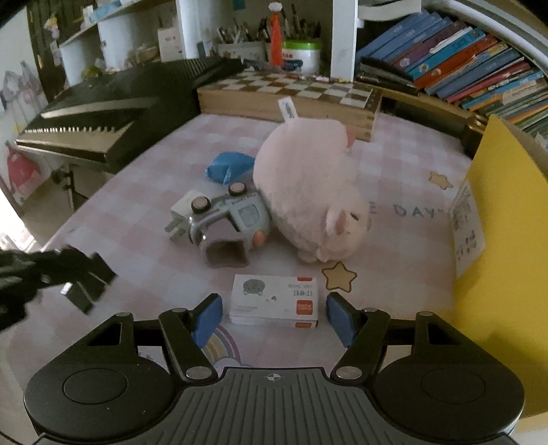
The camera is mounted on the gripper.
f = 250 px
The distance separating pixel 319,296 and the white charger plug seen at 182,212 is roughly 5 inches.
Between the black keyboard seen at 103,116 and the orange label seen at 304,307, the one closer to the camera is the orange label.
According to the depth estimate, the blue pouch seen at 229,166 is 9 inches from the camera.
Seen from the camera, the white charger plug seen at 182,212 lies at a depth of 8 inches.
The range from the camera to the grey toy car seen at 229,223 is 7 inches.
